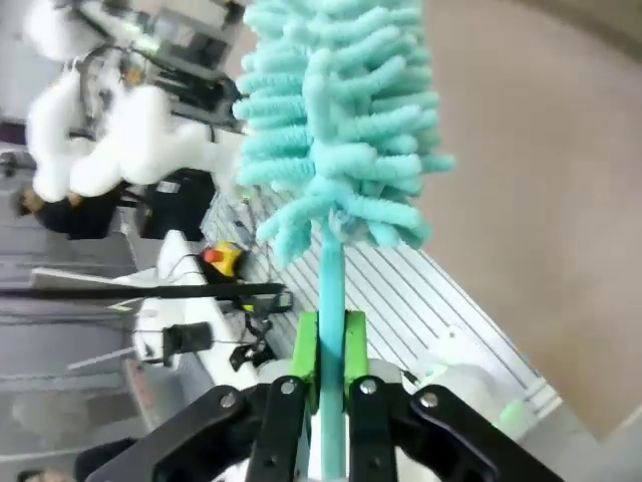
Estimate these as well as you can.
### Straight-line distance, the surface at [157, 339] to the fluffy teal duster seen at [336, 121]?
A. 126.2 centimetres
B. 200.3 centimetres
A

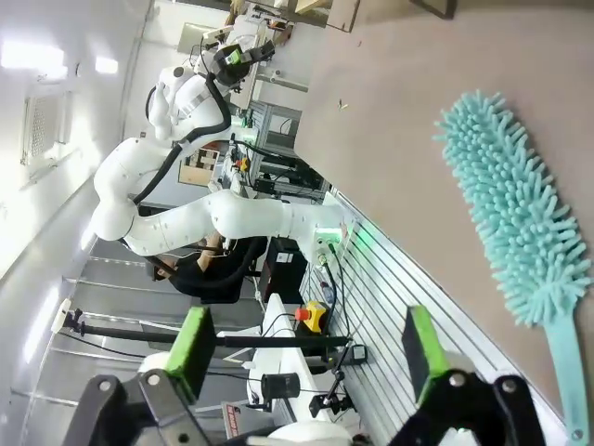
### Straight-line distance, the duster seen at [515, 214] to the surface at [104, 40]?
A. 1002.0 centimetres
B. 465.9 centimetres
B

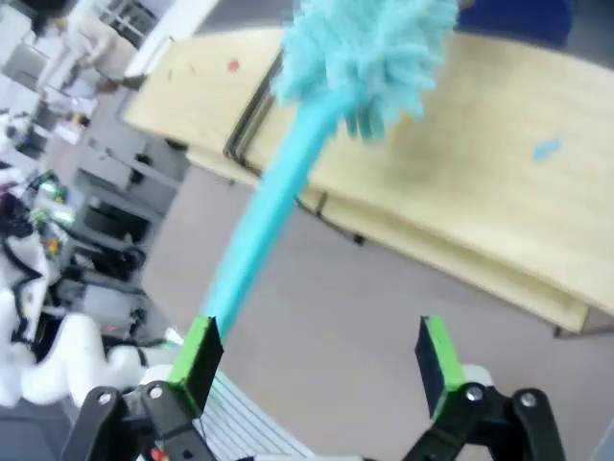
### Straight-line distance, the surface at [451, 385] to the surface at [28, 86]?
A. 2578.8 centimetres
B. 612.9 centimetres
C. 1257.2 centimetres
B

